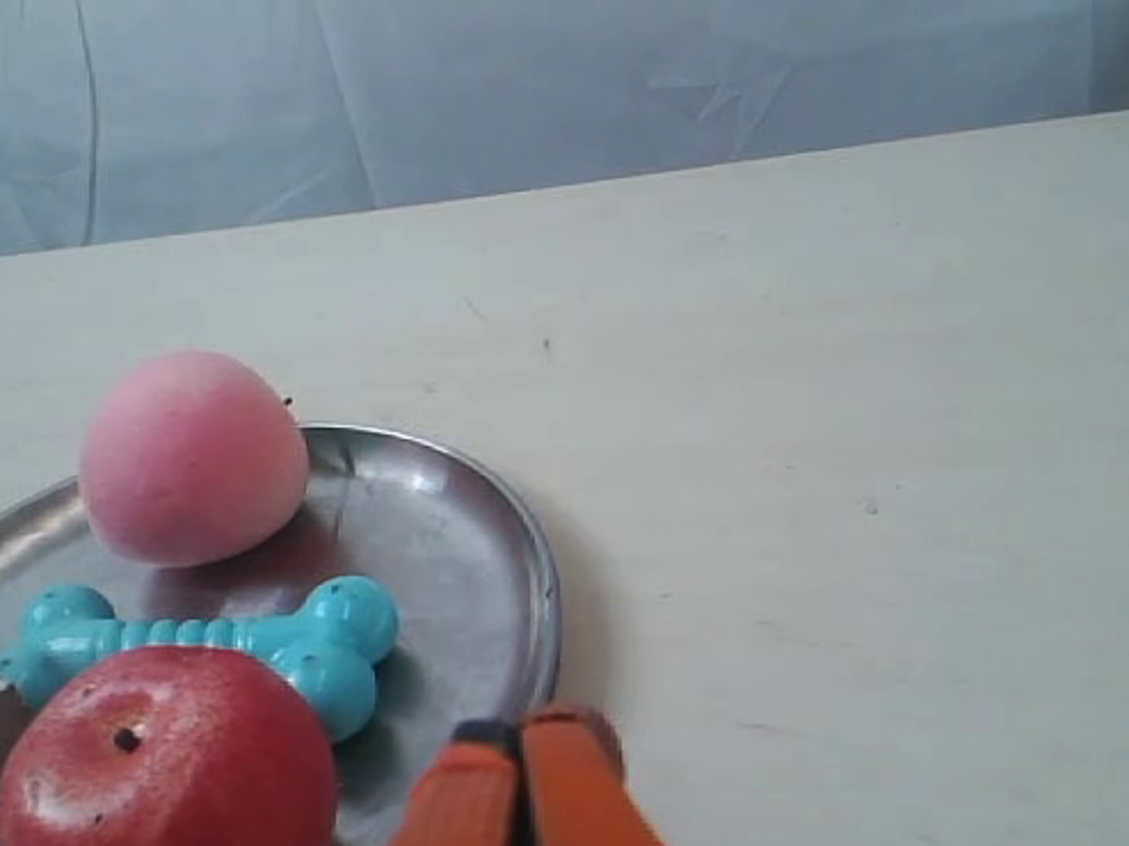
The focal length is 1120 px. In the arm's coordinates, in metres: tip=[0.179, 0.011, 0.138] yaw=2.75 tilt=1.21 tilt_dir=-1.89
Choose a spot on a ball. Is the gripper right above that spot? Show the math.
Ball: pixel (190, 460)
Going straight down, the gripper lands: below the picture
Error right in the picture ≈ -0.133 m
Error up in the picture ≈ 0.222 m
Picture right, in the arm's axes = (cos(yaw), sin(yaw)) = (cos(2.75), sin(2.75)) = (-0.924, 0.382)
Picture up, in the arm's axes = (-sin(yaw), cos(yaw)) = (-0.382, -0.924)
Move = error right × picture right + error up × picture up = -0.133 × (-0.924, 0.382) + 0.222 × (-0.382, -0.924) = (0.038, -0.256) m
Goal = tip + move = (0.179, 0.011) + (0.038, -0.256) = (0.217, -0.245) m
Length of the move = √(0.038² + (-0.256)²) = 0.259 m
Lined up (within 0.02 m)? 0.259 ≥ 0.02, so no
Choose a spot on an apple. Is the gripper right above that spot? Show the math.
Apple: pixel (167, 805)
Going straight down, the gripper lands: below the picture
Error right in the picture ≈ -0.094 m
Error up in the picture ≈ 0.071 m
Picture right, in the arm's axes = (cos(yaw), sin(yaw)) = (cos(2.75), sin(2.75)) = (-0.924, 0.382)
Picture up, in the arm's axes = (-sin(yaw), cos(yaw)) = (-0.382, -0.924)
Move = error right × picture right + error up × picture up = -0.094 × (-0.924, 0.382) + 0.071 × (-0.382, -0.924) = (0.060, -0.102) m
Goal = tip + move = (0.179, 0.011) + (0.060, -0.102) = (0.239, -0.091) m
Length of the move = √(0.060² + (-0.102)²) = 0.118 m
Lined up (within 0.02 m)? 0.118 ≥ 0.02, so no
